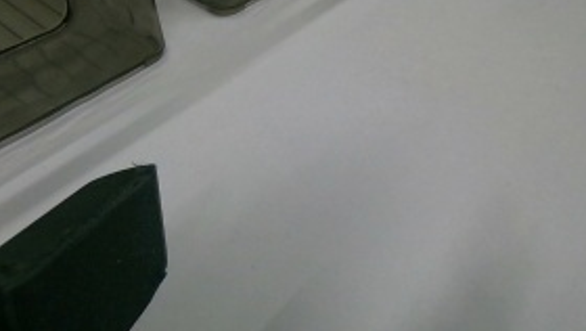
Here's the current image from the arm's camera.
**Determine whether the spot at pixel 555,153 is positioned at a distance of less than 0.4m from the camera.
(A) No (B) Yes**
(B)

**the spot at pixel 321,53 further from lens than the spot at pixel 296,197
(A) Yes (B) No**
(A)

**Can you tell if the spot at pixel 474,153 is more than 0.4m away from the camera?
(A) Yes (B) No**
(B)

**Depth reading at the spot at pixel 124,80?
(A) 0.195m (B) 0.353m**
(A)

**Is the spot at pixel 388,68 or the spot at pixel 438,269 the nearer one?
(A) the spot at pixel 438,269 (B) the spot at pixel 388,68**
(A)

